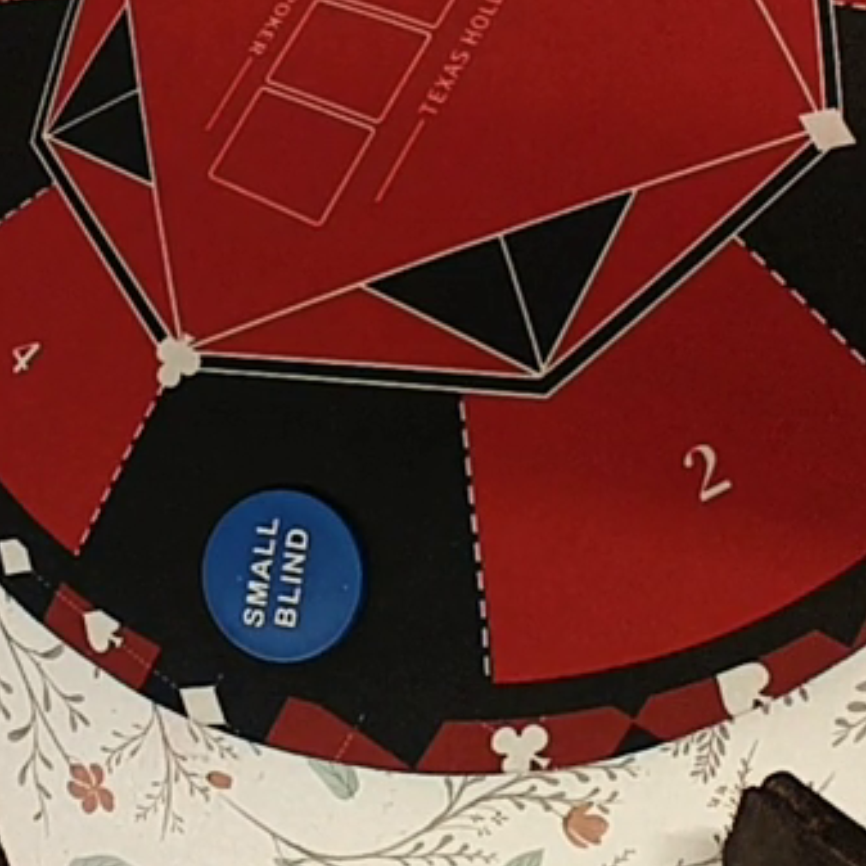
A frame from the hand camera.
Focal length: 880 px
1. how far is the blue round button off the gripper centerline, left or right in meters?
left: 0.022 meters
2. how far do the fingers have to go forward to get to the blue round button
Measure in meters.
0.137 meters
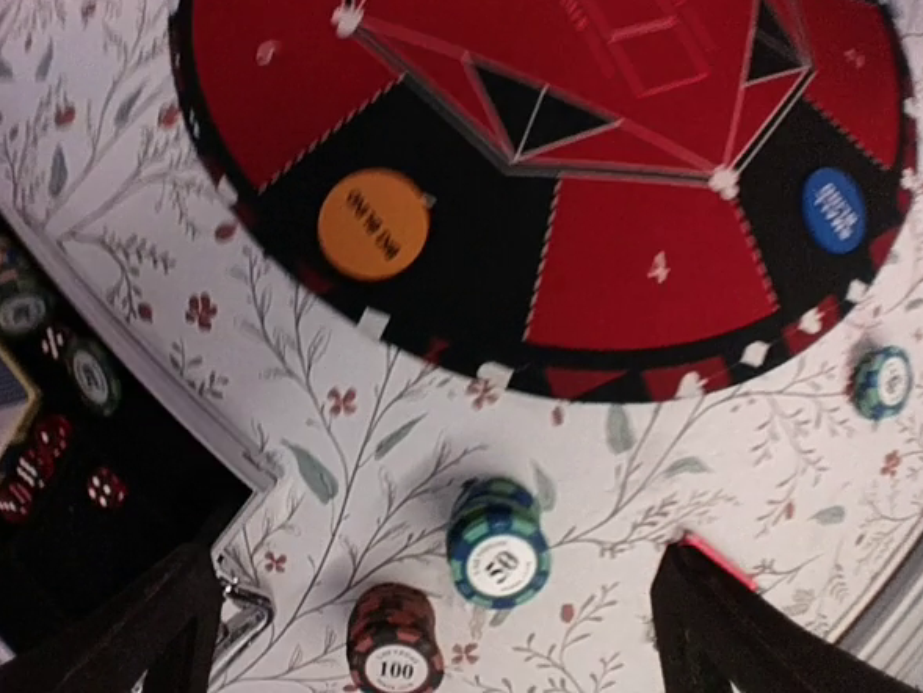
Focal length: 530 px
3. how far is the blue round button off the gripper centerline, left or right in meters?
right: 0.220 meters
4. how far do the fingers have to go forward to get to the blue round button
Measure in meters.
0.177 meters
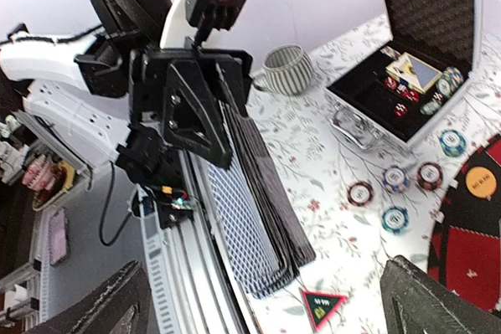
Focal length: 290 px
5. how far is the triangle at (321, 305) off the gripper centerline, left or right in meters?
right: 0.075 meters
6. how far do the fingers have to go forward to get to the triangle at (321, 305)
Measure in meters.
0.129 meters
